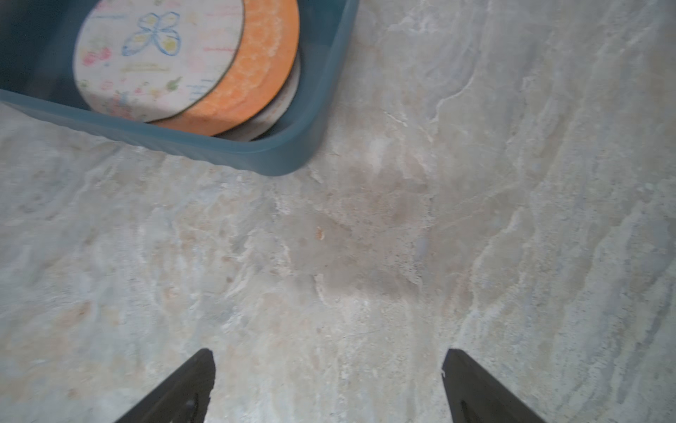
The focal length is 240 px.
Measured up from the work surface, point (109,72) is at three centimetres.
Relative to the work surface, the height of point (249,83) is three centimetres.
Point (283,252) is zero centimetres above the work surface.
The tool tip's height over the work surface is ten centimetres.
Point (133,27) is three centimetres above the work surface.
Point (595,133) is zero centimetres above the work surface.
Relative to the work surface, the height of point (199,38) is three centimetres.
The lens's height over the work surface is twenty-one centimetres.
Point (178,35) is three centimetres above the work surface.
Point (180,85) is three centimetres above the work surface.
